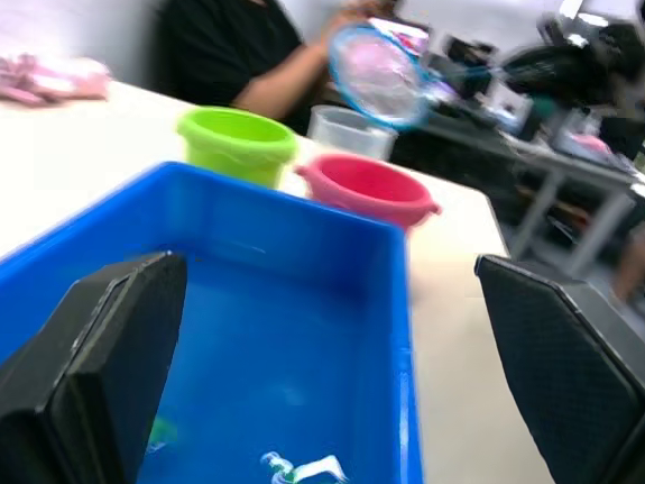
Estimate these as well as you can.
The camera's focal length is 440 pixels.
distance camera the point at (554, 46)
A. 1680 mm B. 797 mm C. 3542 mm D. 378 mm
D. 378 mm
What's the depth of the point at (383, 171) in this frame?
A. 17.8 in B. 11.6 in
A. 17.8 in
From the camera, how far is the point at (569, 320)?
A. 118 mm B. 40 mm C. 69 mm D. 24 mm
C. 69 mm
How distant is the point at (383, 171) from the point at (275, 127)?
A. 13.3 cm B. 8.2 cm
A. 13.3 cm
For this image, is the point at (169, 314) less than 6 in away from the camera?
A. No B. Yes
B. Yes
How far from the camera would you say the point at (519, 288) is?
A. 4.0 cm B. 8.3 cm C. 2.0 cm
B. 8.3 cm
